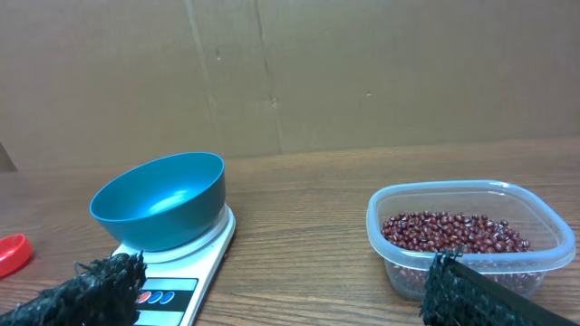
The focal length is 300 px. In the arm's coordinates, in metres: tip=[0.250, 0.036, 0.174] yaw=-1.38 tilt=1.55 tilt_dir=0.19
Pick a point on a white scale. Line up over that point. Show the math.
White scale: at (182, 267)
Where the gripper would land: below the picture
Gap right in the picture ≈ -0.149 m
Gap up in the picture ≈ 0.182 m
Picture right, in the arm's axes = (cos(yaw), sin(yaw)) = (cos(-1.38), sin(-1.38)) = (0.190, -0.982)
Picture up, in the arm's axes = (-sin(yaw), cos(yaw)) = (0.982, 0.190)
Move = gap right · picture right + gap up · picture up = -0.149 · (0.190, -0.982) + 0.182 · (0.982, 0.190) = (0.150, 0.181) m
Goal = tip + move = (0.250, 0.036) + (0.150, 0.181) = (0.400, 0.217) m
Distance to move = √(0.150² + 0.181²) = 0.235 m
Already lined up (within 0.02 m)? 0.235 ≥ 0.02, so no
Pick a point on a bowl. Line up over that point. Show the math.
Bowl: at (168, 215)
Where the gripper would land: below the picture
Gap right in the picture ≈ -0.144 m
Gap up in the picture ≈ 0.185 m
Picture right, in the arm's axes = (cos(yaw), sin(yaw)) = (cos(-1.38), sin(-1.38)) = (0.190, -0.982)
Picture up, in the arm's axes = (-sin(yaw), cos(yaw)) = (0.982, 0.190)
Move = gap right · picture right + gap up · picture up = -0.144 · (0.190, -0.982) + 0.185 · (0.982, 0.190) = (0.154, 0.177) m
Goal = tip + move = (0.250, 0.036) + (0.154, 0.177) = (0.404, 0.213) m
Distance to move = √(0.154² + 0.177²) = 0.235 m
Already lined up (within 0.02 m)? 0.235 ≥ 0.02, so no
